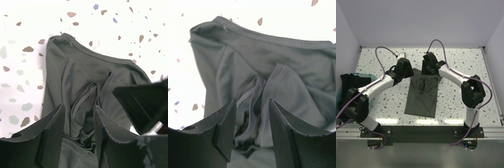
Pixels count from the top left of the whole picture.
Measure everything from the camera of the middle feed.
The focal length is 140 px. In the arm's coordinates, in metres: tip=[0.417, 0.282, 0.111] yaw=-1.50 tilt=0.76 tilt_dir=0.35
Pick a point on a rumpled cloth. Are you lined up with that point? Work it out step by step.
Rumpled cloth: pixel (296, 67)
Spot straight below the gripper: (265, 89)
Gap right in the image ≈ 0.048 m
Gap up in the image ≈ 0.037 m
Image right, in the arm's axes = (cos(yaw), sin(yaw)) = (cos(-1.50), sin(-1.50)) = (0.071, -0.997)
Image up, in the arm's axes = (-sin(yaw), cos(yaw)) = (0.997, 0.071)
Move = gap right × image right + gap up × image up = 0.048 × (0.071, -0.997) + 0.037 × (0.997, 0.071) = (0.040, -0.045) m
Target = tip + move = (0.417, 0.282) + (0.040, -0.045) = (0.457, 0.237) m
Distance to move = √(0.040² + (-0.045)²) = 0.060 m
Lined up (within 0.02 m)? 0.060 ≥ 0.02, so no
